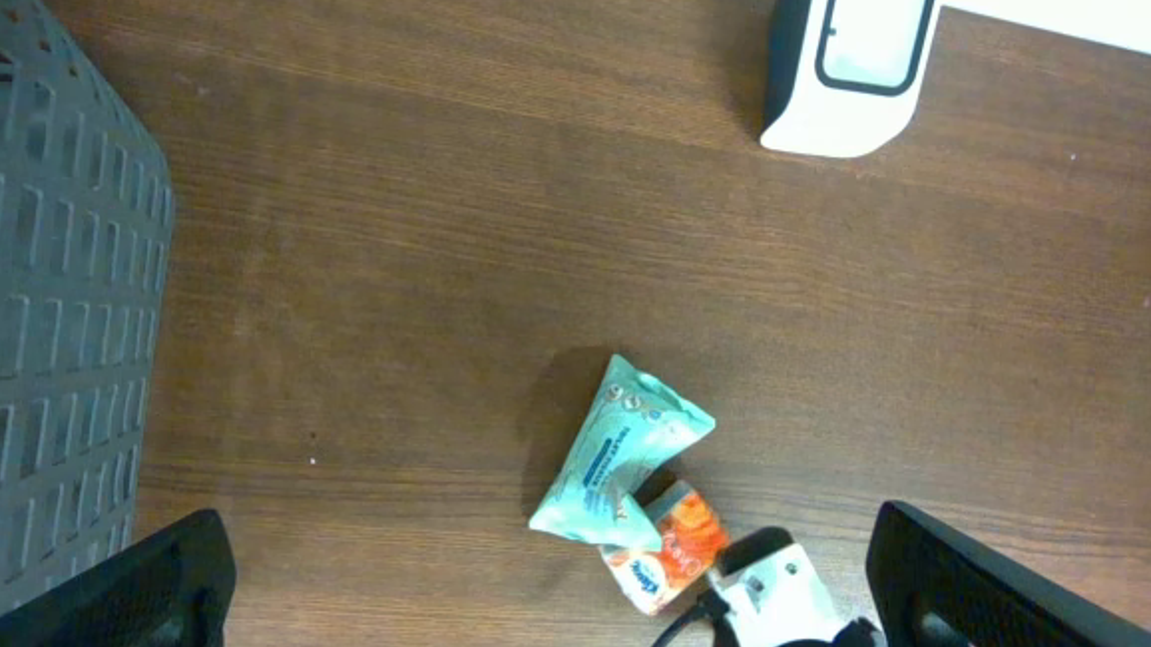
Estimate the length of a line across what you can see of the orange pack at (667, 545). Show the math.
Real span: about 7.7 cm
Opposite edges: (621, 586), (710, 509)
Span in pixels = sqrt((710 - 621)^2 + (586 - 509)^2) = 118 px
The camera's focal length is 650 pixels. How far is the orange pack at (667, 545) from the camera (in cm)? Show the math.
Distance = focal length * real span / span in pixels = 650 * 7.7 / 118 = 42.4 cm
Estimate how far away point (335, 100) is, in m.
0.422
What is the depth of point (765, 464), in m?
0.464
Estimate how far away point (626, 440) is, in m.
0.404
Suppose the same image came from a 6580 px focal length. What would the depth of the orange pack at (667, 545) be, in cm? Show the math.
Distance = focal length * real span / span in pixels = 6580 * 7.7 / 118 = 429.4 cm
